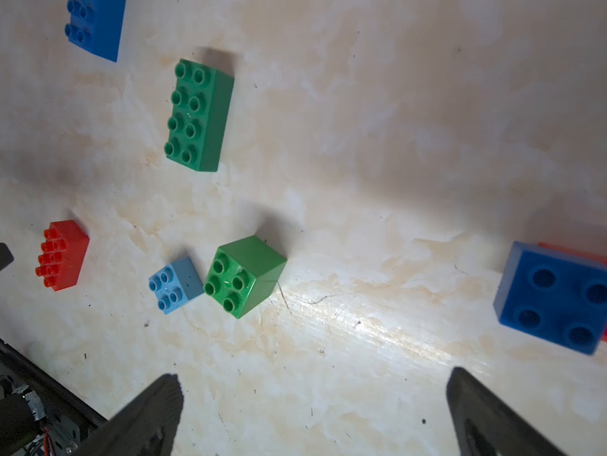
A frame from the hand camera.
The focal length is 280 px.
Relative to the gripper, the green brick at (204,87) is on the left.
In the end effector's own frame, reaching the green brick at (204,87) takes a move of 7.3 centimeters to the left, 8.6 centimeters up and 13.6 centimeters forward.
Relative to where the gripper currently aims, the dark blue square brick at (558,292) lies 9.5 centimeters to the right and 2.0 centimeters up.
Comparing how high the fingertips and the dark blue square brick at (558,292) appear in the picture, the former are lower.
